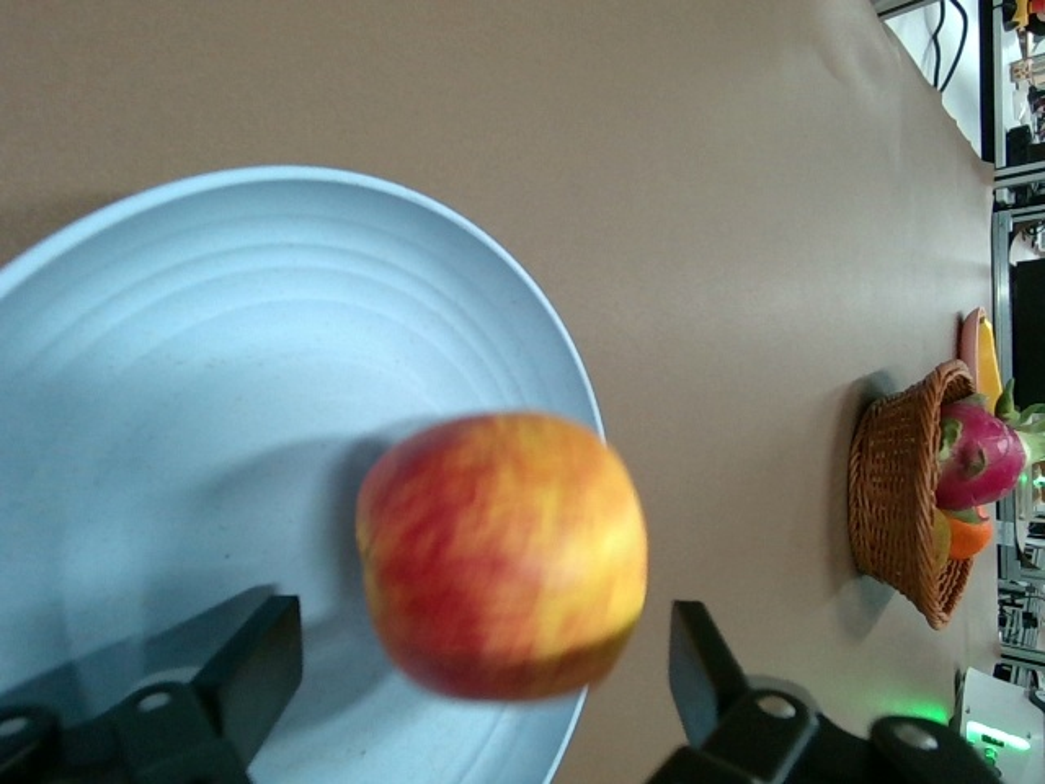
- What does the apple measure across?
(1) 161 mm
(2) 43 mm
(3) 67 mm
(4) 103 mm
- 3
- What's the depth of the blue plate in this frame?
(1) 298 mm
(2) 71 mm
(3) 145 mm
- 3
